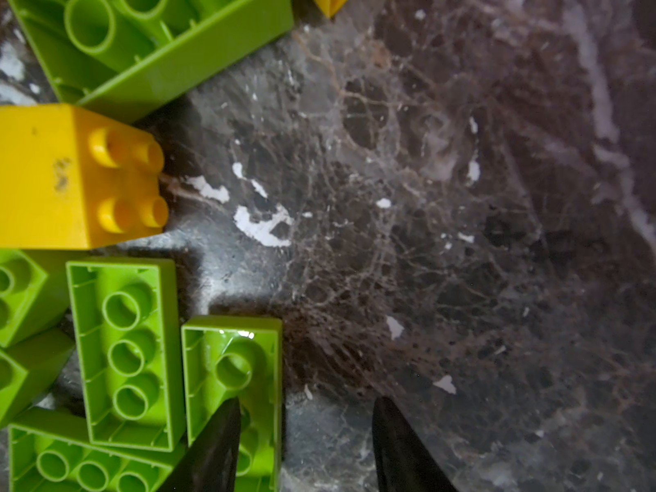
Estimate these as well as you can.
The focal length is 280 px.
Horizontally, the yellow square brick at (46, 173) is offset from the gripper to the left.
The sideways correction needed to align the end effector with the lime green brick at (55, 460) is 101 mm to the left.
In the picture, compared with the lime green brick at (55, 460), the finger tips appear higher.
